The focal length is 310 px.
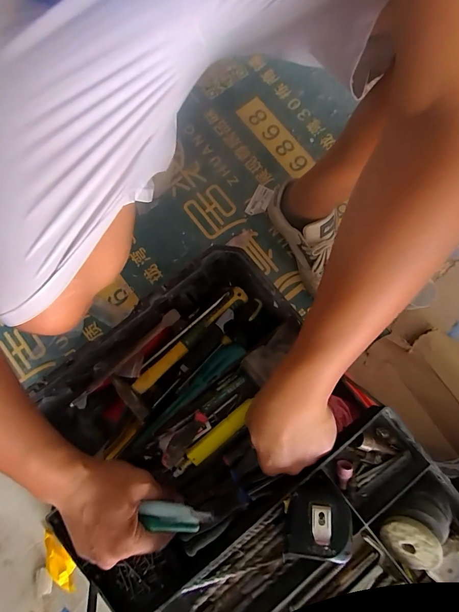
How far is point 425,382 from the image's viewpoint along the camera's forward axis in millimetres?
600

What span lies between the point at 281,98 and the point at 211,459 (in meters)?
0.767

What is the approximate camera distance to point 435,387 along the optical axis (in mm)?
594

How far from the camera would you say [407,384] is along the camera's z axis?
24.12 inches

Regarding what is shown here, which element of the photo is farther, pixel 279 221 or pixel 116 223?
pixel 279 221

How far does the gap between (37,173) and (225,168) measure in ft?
1.499

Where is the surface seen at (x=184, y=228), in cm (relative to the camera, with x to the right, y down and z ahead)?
(-9.6, -16.7, 66.8)

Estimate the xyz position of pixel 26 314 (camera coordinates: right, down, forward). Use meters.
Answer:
(-0.211, 0.009, 0.321)

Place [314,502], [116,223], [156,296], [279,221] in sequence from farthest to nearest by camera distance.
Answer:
1. [279,221]
2. [156,296]
3. [116,223]
4. [314,502]

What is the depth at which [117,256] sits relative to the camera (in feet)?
1.243

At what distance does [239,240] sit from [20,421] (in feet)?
1.630

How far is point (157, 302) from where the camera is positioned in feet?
1.699

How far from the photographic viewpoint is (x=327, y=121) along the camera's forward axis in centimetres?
71.3

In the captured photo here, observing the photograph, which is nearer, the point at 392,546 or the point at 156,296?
the point at 392,546

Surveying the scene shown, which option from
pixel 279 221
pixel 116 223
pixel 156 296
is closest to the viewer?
pixel 116 223

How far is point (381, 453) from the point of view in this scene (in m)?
0.360

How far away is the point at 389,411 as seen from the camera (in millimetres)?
345

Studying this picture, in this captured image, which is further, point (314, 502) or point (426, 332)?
point (426, 332)

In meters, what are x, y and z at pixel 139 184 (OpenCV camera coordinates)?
(-0.109, -0.146, 0.374)

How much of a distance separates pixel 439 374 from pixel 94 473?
1.987 feet

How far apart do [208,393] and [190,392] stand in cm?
11.1

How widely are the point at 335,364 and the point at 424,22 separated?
0.772ft

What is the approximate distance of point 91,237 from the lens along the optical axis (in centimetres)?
33.2
